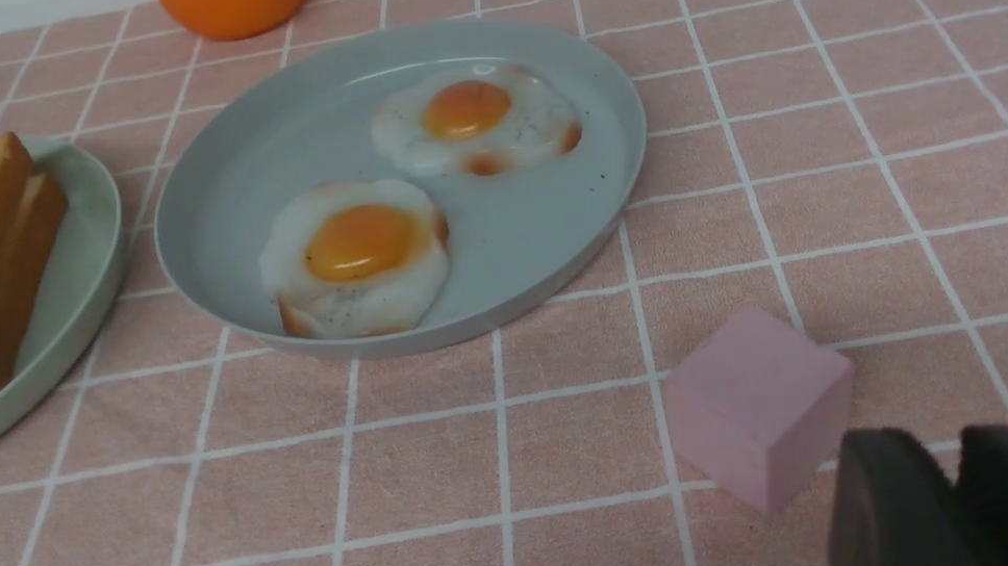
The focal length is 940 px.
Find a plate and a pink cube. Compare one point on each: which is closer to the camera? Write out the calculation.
Plate: at (76, 294), depth ≈ 35.6 cm
Pink cube: at (753, 400), depth ≈ 23.2 cm
Depths: 23.2 < 35.6
Answer: pink cube
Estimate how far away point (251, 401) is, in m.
0.309
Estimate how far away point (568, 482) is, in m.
0.267
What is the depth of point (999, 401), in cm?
26.1
